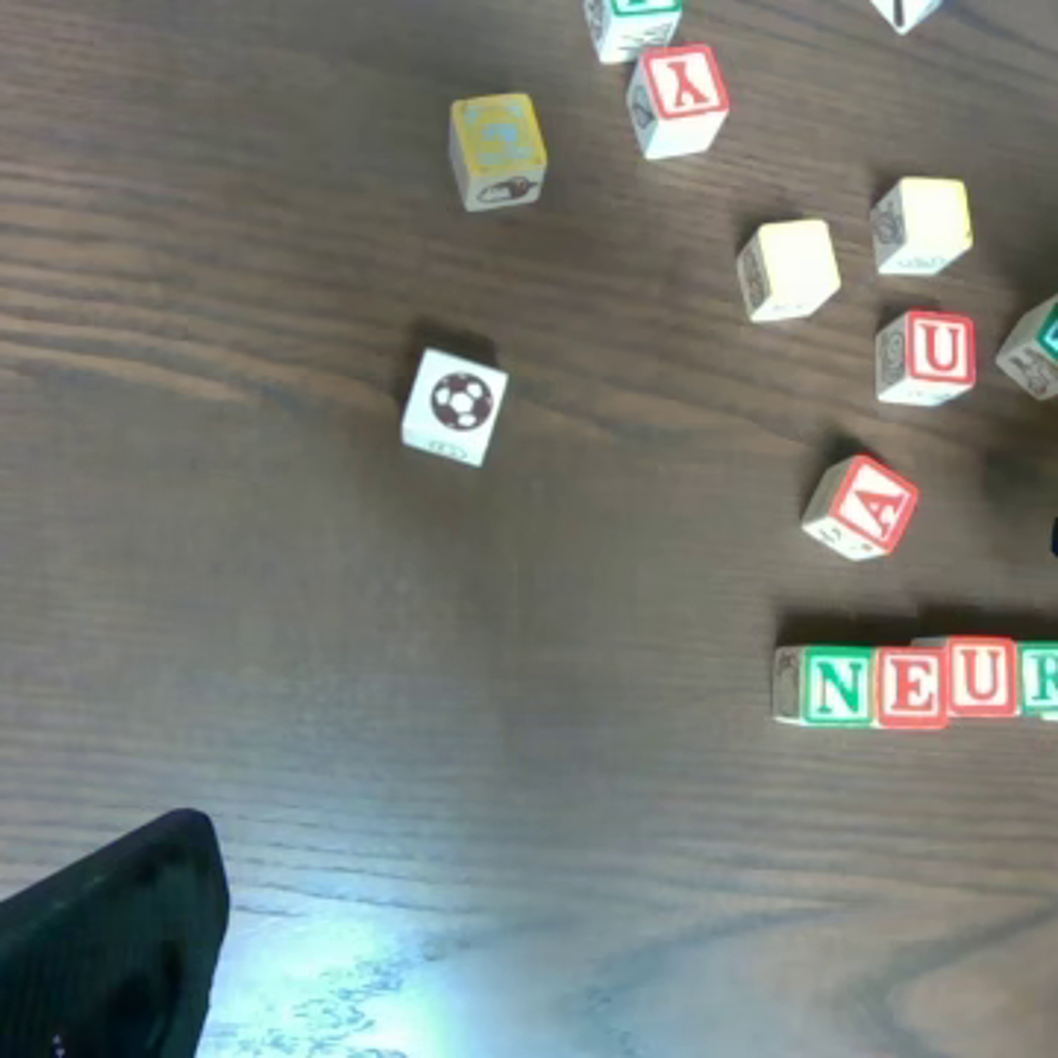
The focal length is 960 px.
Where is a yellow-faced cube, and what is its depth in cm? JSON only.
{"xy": [498, 151], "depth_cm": 35.6}
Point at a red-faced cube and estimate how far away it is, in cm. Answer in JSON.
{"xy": [930, 339], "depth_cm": 39.0}
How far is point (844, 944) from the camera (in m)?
0.376
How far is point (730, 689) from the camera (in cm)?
37.9
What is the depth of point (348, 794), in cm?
33.9
